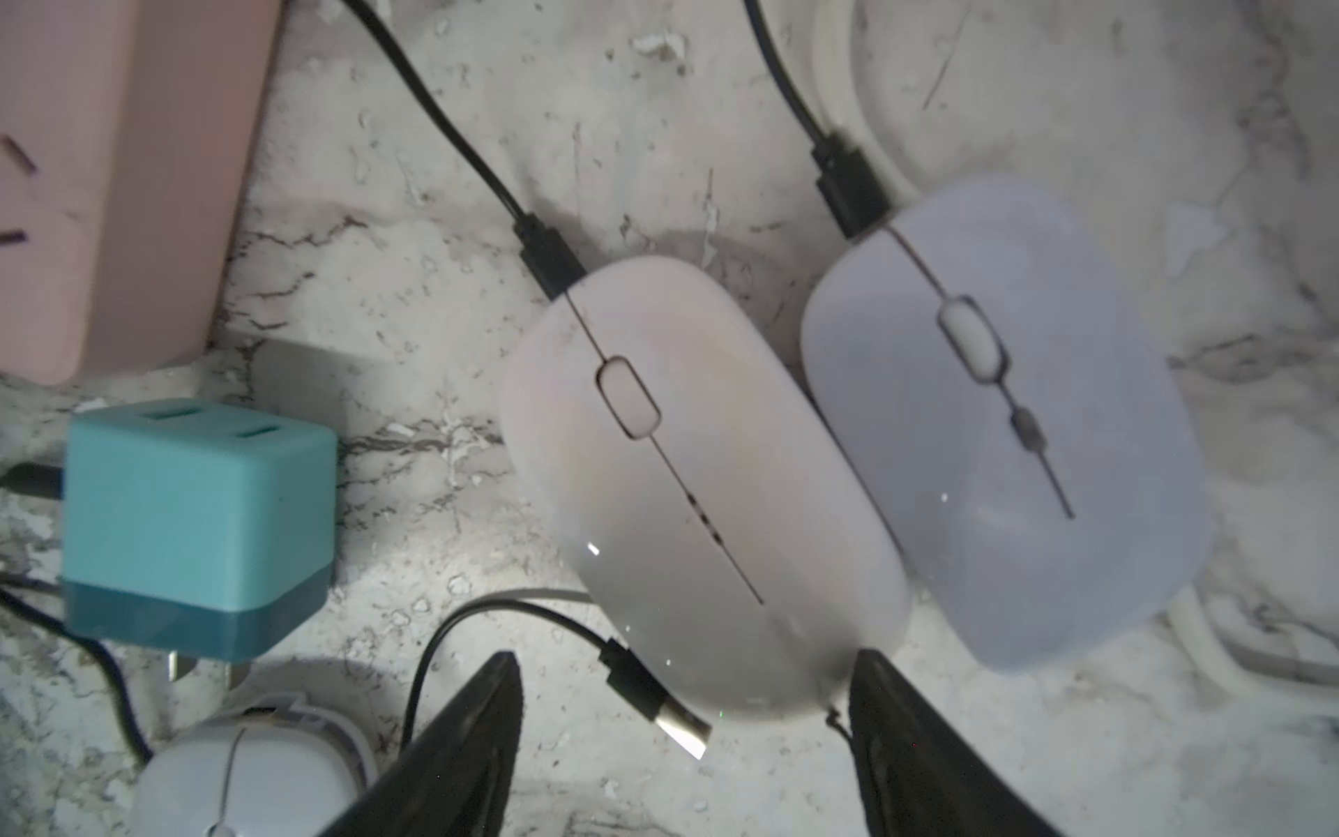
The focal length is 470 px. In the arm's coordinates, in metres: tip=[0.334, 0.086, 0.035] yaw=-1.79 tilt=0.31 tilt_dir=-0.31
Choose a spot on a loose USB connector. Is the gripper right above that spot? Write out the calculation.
Loose USB connector: at (670, 715)
Spot straight below the gripper: (675, 682)
Offset right in the picture ≈ -0.001 m
Offset up in the picture ≈ -0.014 m
Picture right, in the arm's axes = (cos(yaw), sin(yaw)) = (cos(-1.79), sin(-1.79)) = (-0.217, -0.976)
Picture up, in the arm's axes = (-sin(yaw), cos(yaw)) = (0.976, -0.217)
Move = offset right · picture right + offset up · picture up = -0.001 · (-0.217, -0.976) + (-0.014) · (0.976, -0.217) = (-0.013, 0.004) m
New position = tip + move = (0.334, 0.086) + (-0.013, 0.004) = (0.321, 0.090) m
Distance to move = √((-0.013)² + 0.004²) = 0.014 m
Lined up (within 0.02 m)? 0.014 < 0.02, so yes
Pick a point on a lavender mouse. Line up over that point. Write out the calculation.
Lavender mouse: at (1006, 419)
Spot straight below the gripper: (675, 682)
Offset right in the picture ≈ 0.063 m
Offset up in the picture ≈ 0.051 m
Picture right, in the arm's axes = (cos(yaw), sin(yaw)) = (cos(-1.79), sin(-1.79)) = (-0.217, -0.976)
Picture up, in the arm's axes = (-sin(yaw), cos(yaw)) = (0.976, -0.217)
Move = offset right · picture right + offset up · picture up = 0.063 · (-0.217, -0.976) + 0.051 · (0.976, -0.217) = (0.036, -0.073) m
New position = tip + move = (0.334, 0.086) + (0.036, -0.073) = (0.370, 0.013) m
Distance to move = √(0.036² + (-0.073)²) = 0.081 m
Already lined up (within 0.02 m)? 0.081 ≥ 0.02, so no
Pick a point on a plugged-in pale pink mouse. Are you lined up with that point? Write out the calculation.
Plugged-in pale pink mouse: at (695, 493)
Spot straight below the gripper: (675, 682)
Offset right in the picture ≈ 0.004 m
Offset up in the picture ≈ 0.037 m
Picture right, in the arm's axes = (cos(yaw), sin(yaw)) = (cos(-1.79), sin(-1.79)) = (-0.217, -0.976)
Picture up, in the arm's axes = (-sin(yaw), cos(yaw)) = (0.976, -0.217)
Move = offset right · picture right + offset up · picture up = 0.004 · (-0.217, -0.976) + 0.037 · (0.976, -0.217) = (0.035, -0.012) m
New position = tip + move = (0.334, 0.086) + (0.035, -0.012) = (0.369, 0.074) m
Distance to move = √(0.035² + (-0.012)²) = 0.037 m
Lined up (within 0.02 m)? 0.037 ≥ 0.02, so no
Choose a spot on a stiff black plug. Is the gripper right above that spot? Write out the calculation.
Stiff black plug: at (550, 252)
Spot straight below the gripper: (675, 682)
Offset right in the picture ≈ -0.027 m
Offset up in the picture ≈ 0.082 m
Picture right, in the arm's axes = (cos(yaw), sin(yaw)) = (cos(-1.79), sin(-1.79)) = (-0.217, -0.976)
Picture up, in the arm's axes = (-sin(yaw), cos(yaw)) = (0.976, -0.217)
Move = offset right · picture right + offset up · picture up = -0.027 · (-0.217, -0.976) + 0.082 · (0.976, -0.217) = (0.086, 0.009) m
New position = tip + move = (0.334, 0.086) + (0.086, 0.009) = (0.420, 0.095) m
Distance to move = √(0.086² + 0.009²) = 0.086 m
Lined up (within 0.02 m)? 0.086 ≥ 0.02, so no
